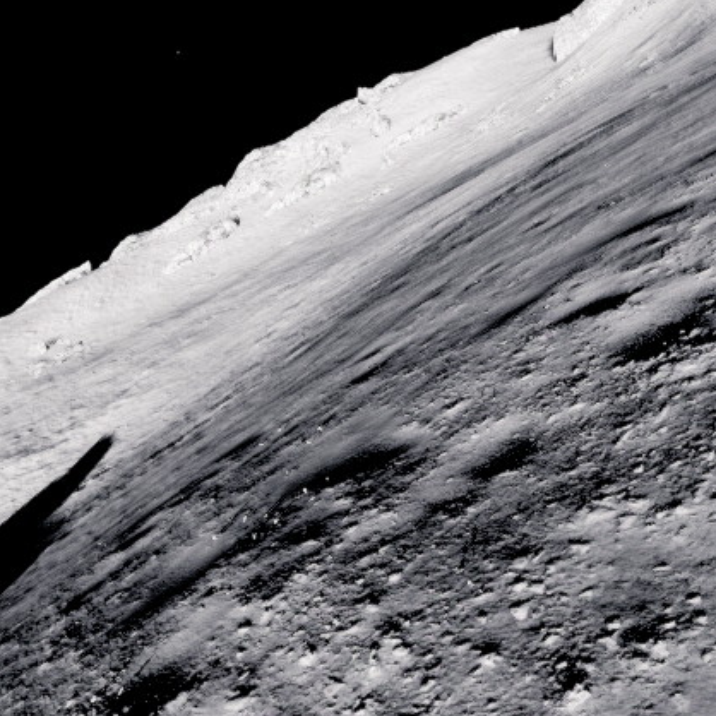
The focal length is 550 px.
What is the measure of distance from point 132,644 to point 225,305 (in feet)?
145

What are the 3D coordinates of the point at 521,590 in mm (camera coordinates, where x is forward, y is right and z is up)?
(2275, 643, -918)

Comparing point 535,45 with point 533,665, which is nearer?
point 533,665

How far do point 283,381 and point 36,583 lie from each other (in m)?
6.27

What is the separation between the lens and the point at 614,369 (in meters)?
3.60

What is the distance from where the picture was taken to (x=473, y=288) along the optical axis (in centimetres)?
817

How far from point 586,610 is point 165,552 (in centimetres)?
432

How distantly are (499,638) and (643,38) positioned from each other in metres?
59.1

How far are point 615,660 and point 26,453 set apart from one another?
4196 cm

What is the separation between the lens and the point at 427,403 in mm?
4648

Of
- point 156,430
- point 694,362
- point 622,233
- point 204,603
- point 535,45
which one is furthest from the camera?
point 535,45

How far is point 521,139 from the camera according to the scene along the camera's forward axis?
147 ft

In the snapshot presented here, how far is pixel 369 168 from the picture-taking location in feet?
225

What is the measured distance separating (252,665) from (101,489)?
21.0m

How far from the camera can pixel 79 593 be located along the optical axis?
5.93 metres

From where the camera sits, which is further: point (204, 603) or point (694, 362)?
point (204, 603)

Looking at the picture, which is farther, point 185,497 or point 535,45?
point 535,45

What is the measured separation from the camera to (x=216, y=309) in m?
46.9

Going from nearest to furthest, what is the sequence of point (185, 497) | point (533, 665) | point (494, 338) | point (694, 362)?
point (533, 665)
point (694, 362)
point (494, 338)
point (185, 497)

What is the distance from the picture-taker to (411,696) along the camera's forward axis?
2061 mm

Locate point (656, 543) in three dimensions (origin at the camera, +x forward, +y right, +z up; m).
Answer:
(2.16, 1.11, -0.69)

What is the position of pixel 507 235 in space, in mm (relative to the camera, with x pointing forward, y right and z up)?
(10710, 2867, 2397)

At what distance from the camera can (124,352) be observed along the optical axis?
50.2 metres
